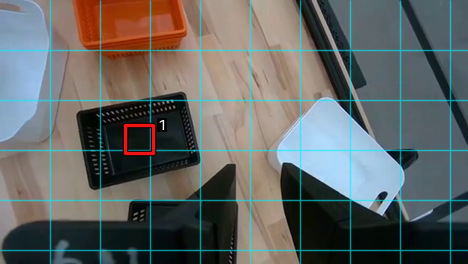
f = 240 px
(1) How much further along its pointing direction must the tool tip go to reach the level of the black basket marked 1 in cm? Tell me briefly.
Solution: Something like 26.1 cm.
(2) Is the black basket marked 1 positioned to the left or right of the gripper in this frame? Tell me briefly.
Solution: Left, as far as I can tell.
